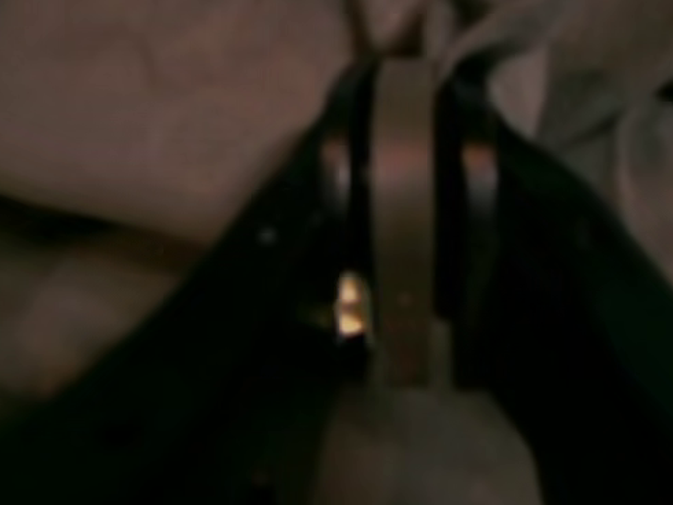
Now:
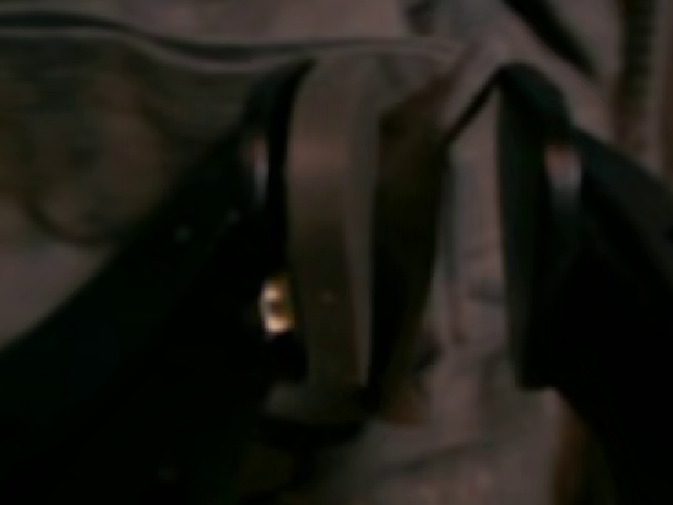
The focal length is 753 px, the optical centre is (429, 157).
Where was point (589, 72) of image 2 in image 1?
out of view
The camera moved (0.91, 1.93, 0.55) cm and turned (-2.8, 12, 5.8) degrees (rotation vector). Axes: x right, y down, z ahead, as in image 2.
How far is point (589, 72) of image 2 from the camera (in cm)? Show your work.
Same point in image 1: out of view, so can't triangulate
Estimated depth ≈ 16.5 cm
